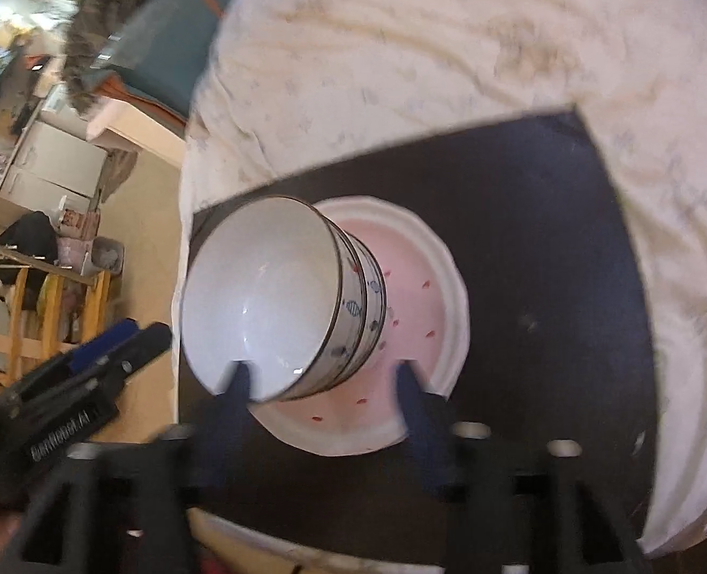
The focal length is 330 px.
From the lens, the spot at x=595, y=312 is about 20.0 cm away.
Depth-wise, of the spot at x=123, y=492 and the spot at x=196, y=310, the nearer is the spot at x=123, y=492.
The range from the camera to the spot at x=179, y=122 is 48.7 cm.
Between the spot at x=123, y=492 and the spot at x=179, y=122, the distance is 61.4 cm.
The scene depth at the spot at x=440, y=378 is 20.2 cm.
The scene depth at the spot at x=90, y=261 is 125.0 cm.
